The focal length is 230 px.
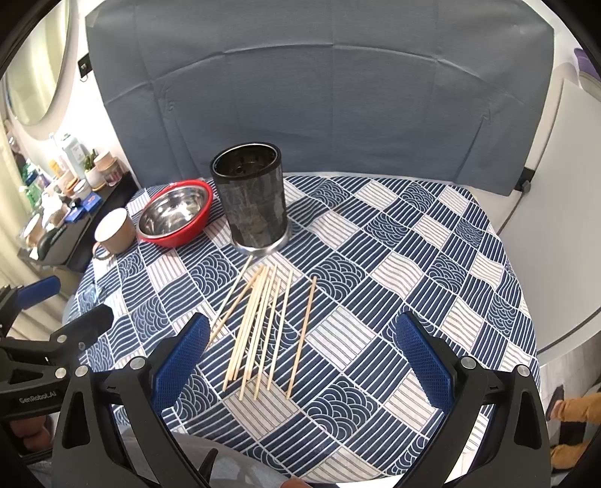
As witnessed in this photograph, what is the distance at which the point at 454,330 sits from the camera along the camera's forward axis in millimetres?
293

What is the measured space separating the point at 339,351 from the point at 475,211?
0.484 m

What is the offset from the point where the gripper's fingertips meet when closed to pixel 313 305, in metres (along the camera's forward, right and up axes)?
(0.213, 0.019, -0.047)

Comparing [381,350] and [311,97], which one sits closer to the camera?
[381,350]

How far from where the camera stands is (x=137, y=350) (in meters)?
0.291

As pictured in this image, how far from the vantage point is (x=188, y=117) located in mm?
423

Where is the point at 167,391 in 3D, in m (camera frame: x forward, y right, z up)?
(0.063, -0.049, -0.052)

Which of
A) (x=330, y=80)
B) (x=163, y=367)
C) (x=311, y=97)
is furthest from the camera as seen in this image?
(x=311, y=97)

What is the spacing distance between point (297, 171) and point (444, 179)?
0.396 m

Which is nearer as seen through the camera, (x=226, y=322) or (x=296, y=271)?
(x=226, y=322)

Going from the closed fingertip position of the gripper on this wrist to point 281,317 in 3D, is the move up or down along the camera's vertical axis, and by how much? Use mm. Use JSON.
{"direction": "down", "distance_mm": 62}

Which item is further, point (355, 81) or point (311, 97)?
point (311, 97)

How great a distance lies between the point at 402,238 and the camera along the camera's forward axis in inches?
16.38

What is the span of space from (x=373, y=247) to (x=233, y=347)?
29.1 cm

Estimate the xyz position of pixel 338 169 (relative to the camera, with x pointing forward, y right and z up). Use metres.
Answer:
(0.534, 0.095, 0.197)

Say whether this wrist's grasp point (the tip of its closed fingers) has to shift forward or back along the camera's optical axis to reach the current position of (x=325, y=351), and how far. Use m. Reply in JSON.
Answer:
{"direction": "forward", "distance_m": 0.168}

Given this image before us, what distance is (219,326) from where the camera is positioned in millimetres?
321

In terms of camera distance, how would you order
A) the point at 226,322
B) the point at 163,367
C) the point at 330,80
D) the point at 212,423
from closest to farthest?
the point at 163,367 → the point at 212,423 → the point at 226,322 → the point at 330,80

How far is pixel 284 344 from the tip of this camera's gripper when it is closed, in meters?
0.202

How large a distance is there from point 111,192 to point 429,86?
2.728 ft

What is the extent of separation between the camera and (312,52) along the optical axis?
311 millimetres

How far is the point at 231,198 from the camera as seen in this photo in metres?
0.309

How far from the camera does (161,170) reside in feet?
1.781

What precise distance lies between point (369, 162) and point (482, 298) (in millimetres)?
392

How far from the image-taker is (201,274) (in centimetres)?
38.2

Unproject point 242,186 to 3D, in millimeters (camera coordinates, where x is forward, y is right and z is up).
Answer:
(294, -77, 85)

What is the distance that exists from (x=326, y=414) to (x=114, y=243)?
513mm
